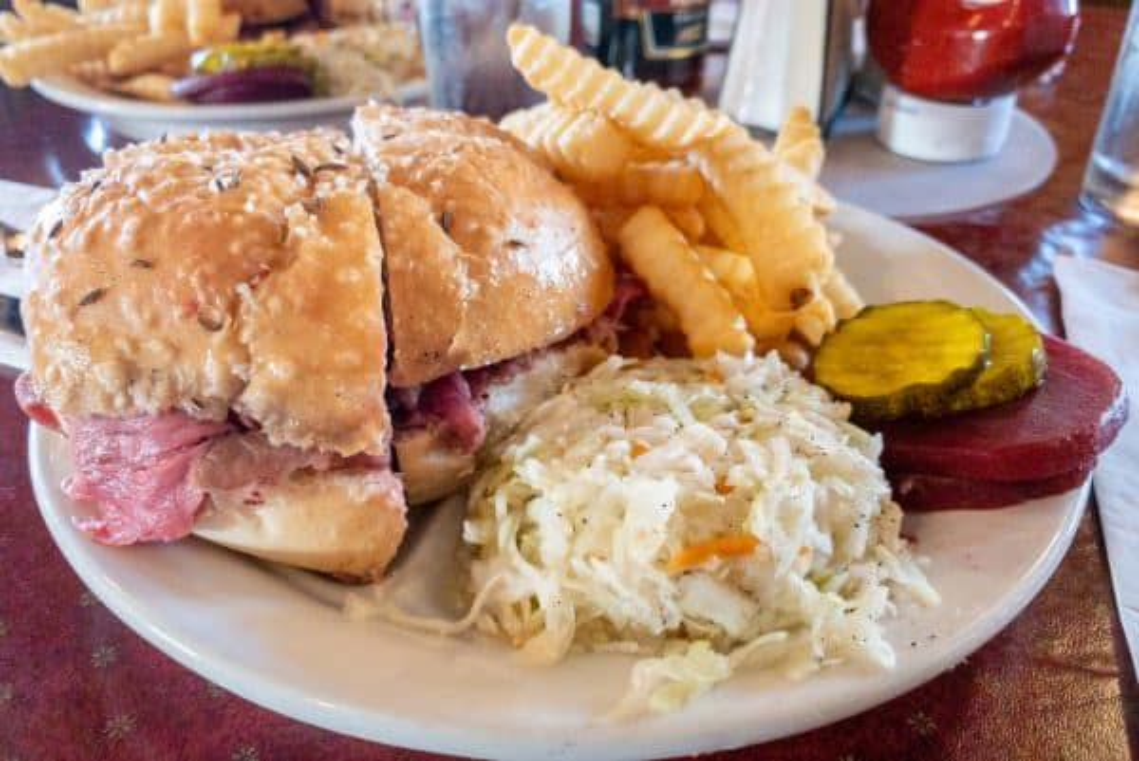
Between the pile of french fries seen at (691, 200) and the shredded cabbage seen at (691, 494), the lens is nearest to the shredded cabbage.
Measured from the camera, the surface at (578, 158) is 36.4 cm away.
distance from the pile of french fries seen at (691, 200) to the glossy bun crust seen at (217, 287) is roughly 13.4 cm
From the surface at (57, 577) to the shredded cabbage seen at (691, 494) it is 15.0 cm.
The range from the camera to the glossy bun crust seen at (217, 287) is 29.5 cm.
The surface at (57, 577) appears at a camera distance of 32.5 cm.
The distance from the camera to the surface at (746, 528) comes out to 29.4 cm.
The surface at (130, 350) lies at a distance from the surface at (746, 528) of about 13.5 cm.
